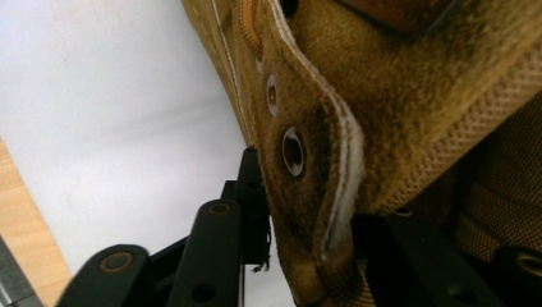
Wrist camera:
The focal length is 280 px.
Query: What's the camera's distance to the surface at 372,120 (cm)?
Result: Around 5.9 centimeters.
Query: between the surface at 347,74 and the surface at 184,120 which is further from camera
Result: The surface at 184,120.
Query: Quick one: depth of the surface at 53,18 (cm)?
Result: Around 16.0 centimeters.
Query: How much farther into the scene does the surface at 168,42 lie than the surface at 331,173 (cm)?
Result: Around 11.5 centimeters.
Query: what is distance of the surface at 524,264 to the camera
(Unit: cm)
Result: Around 6.1 centimeters.
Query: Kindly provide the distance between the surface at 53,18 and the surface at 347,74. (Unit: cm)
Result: Around 18.4 centimeters.
